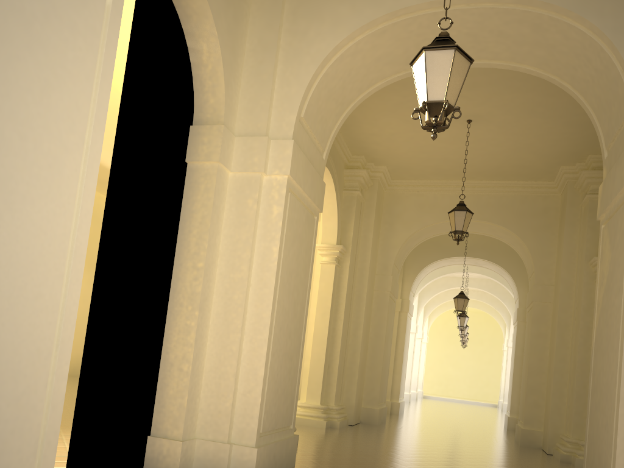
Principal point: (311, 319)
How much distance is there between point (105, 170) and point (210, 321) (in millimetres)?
12716

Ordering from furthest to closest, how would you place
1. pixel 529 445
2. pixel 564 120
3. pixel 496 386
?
pixel 496 386 > pixel 529 445 > pixel 564 120

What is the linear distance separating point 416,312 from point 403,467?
19816 mm

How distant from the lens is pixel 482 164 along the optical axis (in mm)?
12747

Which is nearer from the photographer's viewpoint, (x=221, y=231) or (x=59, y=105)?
(x=59, y=105)

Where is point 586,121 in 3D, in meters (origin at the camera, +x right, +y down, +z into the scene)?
(5.25, -3.78, 10.20)

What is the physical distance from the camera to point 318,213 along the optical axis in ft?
24.8

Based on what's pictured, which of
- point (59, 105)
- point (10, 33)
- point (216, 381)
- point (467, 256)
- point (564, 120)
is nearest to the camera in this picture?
point (10, 33)

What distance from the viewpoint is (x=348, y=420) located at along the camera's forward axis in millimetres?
13285

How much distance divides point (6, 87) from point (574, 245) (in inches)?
483

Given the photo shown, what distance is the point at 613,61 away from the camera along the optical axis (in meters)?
5.57

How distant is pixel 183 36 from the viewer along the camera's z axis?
5887 millimetres

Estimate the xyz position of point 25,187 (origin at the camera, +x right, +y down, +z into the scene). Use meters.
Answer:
(-1.45, -0.67, 2.70)

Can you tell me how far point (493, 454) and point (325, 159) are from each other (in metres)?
6.93

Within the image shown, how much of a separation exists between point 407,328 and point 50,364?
16.9m

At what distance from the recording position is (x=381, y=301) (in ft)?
47.2

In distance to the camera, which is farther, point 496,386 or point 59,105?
point 496,386

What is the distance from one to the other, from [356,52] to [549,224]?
876cm

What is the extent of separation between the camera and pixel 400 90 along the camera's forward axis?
9.85 meters

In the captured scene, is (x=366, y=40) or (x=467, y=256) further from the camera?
(x=467, y=256)

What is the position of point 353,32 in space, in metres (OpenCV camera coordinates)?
(0.48, -3.35, 6.23)

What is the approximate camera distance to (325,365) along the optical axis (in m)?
12.6

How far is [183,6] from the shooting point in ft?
18.6
